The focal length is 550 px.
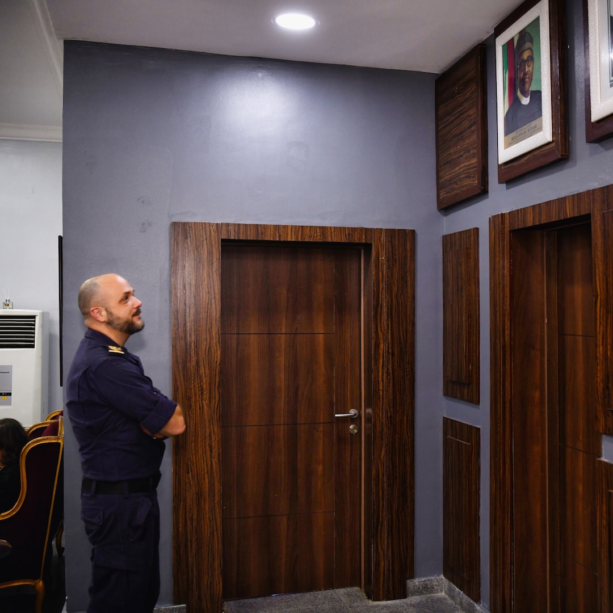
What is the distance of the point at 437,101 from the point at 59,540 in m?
3.62

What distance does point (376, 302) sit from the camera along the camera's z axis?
296 cm

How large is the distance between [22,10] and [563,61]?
248 centimetres

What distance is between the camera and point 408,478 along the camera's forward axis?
9.80 ft

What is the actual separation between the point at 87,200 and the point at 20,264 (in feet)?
7.10

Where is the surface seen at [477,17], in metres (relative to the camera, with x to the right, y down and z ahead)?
(0.78, -1.32, 2.50)

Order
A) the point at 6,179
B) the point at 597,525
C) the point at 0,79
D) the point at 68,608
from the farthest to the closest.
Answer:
the point at 6,179
the point at 0,79
the point at 68,608
the point at 597,525

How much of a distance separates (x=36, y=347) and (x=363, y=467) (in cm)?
271

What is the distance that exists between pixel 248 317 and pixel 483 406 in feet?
4.29

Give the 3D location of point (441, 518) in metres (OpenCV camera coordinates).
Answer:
(0.76, 1.19, 3.07)

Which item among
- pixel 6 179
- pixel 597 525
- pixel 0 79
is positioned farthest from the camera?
pixel 6 179

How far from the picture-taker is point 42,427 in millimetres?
3582

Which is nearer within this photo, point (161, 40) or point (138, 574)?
point (138, 574)

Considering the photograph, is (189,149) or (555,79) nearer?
(555,79)

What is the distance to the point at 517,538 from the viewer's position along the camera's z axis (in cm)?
249

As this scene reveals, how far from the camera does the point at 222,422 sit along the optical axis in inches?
118

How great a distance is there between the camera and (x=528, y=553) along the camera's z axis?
2.49 meters

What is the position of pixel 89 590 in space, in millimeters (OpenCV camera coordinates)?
(-867, 1138, 2191)

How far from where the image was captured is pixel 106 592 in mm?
2145

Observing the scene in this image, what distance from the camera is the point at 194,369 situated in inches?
108

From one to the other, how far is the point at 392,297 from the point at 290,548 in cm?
150

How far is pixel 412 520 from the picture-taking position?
2998mm

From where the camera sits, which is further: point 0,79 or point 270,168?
point 0,79
